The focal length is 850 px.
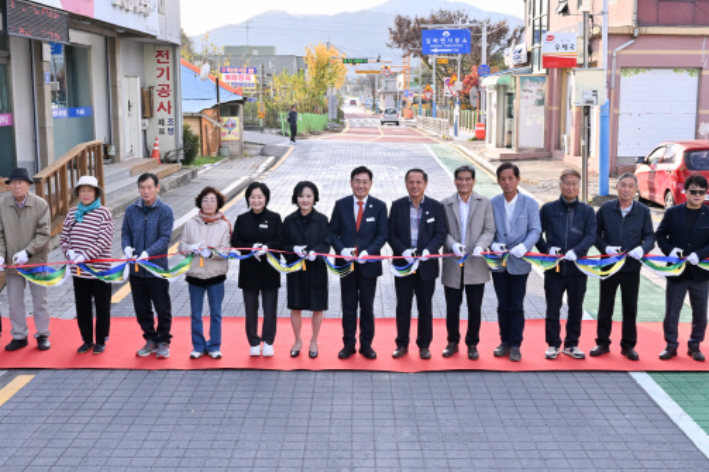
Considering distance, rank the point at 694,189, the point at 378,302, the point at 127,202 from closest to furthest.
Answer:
the point at 694,189 → the point at 378,302 → the point at 127,202

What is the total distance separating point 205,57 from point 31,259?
64.5 meters

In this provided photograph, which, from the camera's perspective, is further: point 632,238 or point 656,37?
point 656,37

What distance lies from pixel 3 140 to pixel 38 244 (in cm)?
849

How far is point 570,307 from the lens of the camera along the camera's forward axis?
8.39 metres

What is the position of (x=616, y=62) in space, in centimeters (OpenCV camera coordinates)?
(761, -503, 2457)

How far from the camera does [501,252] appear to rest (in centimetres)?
810

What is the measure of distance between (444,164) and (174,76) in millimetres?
10468

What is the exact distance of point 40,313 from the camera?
859cm

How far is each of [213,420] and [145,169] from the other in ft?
51.9

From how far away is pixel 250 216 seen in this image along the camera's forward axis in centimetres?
835

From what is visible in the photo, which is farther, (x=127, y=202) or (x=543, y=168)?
(x=543, y=168)

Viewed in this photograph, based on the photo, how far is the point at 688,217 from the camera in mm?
8370

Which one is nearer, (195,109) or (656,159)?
(656,159)

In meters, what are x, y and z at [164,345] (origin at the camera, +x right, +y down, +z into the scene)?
(-1.85, 1.07, 8.33)

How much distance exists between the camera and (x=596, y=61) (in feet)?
82.7

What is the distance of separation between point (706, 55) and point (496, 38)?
5049 centimetres

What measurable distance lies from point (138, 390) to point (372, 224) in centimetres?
265

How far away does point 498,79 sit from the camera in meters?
36.4

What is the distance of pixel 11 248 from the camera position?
27.7 ft

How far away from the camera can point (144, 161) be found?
22662mm

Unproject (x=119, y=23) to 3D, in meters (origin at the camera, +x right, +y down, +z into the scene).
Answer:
(-5.13, -4.64, 18.61)

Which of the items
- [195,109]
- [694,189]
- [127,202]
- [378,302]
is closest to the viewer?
[694,189]
